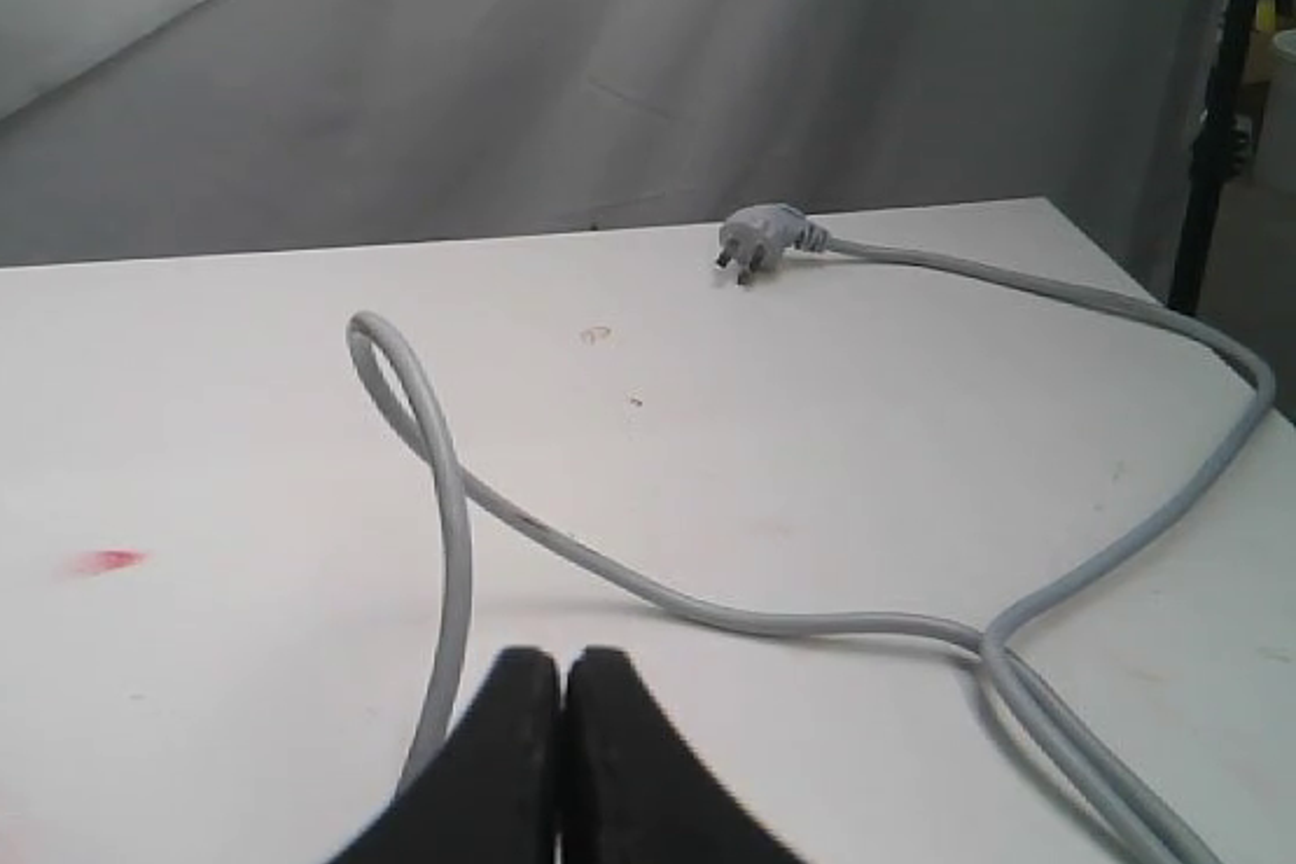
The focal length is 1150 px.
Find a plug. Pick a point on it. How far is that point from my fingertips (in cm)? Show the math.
Where the fingertips would meet: at (561, 788), depth ~ 12.0 cm
Plug: at (760, 241), depth ~ 60.5 cm
Ahead = object depth - fingertip depth = 60.5 - 12.0 = 48.5 cm
Right of the fingertips ~ 11.1 cm
Down from the fingertips ~ -15.1 cm
Distance = sqrt(ahead**2 + right**2 + down**2) = sqrt(48.5**2 + 11.1**2 + (-15.1)**2) = 52.0 cm
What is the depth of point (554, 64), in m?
0.921
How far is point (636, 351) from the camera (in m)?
0.560
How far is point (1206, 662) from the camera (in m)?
0.373
